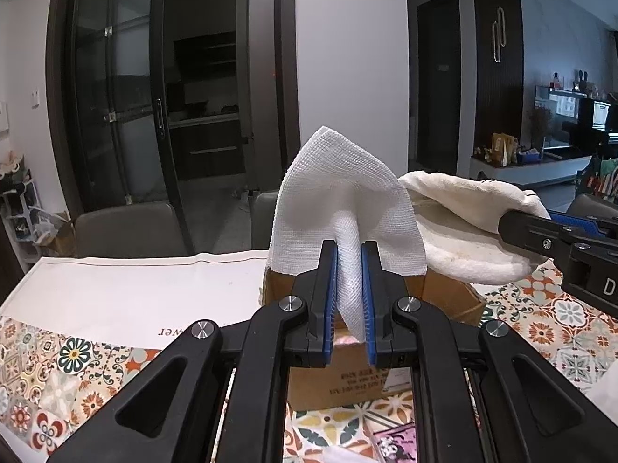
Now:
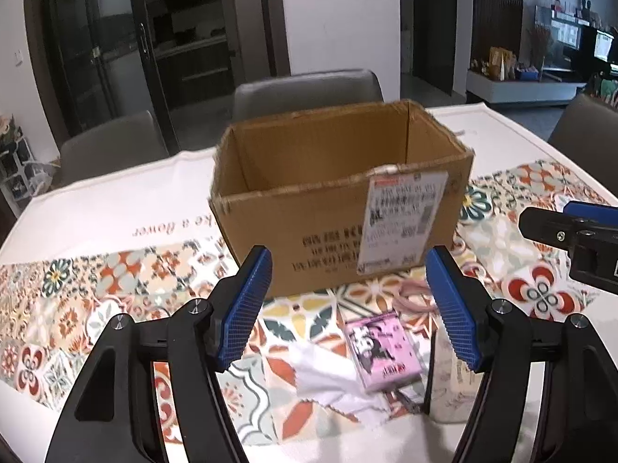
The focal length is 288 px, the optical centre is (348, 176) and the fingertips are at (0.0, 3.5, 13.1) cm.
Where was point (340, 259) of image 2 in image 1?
[370, 385]
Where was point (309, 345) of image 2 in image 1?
[340, 449]
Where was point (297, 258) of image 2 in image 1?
[334, 386]
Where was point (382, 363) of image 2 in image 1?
[405, 462]
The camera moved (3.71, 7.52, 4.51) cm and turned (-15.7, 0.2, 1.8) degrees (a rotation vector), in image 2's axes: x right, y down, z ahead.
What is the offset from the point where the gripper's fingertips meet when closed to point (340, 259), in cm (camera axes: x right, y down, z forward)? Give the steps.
Same point in image 1: (370, 385)
Lens distortion: too large to triangulate
Depth ≈ 27.1 cm
Right of the camera ≈ -0.8 cm
Down from the camera ≈ 8.0 cm
Offset = (right, down, depth) - fingertips = (-0.8, 8.0, 27.1) - (0.0, 3.5, 13.1) = (-0.8, 4.5, 14.0) cm
Between the fingers? no
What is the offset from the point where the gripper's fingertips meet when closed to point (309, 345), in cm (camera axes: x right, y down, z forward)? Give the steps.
Same point in image 1: (340, 449)
Lens distortion: too large to triangulate
Depth ≈ 24.1 cm
Right of the camera ≈ -3.8 cm
Down from the camera ≈ 16.2 cm
Offset = (right, down, depth) - fingertips = (-3.8, 16.2, 24.1) - (0.0, 3.5, 13.1) = (-3.8, 12.7, 11.0) cm
Between the fingers? no
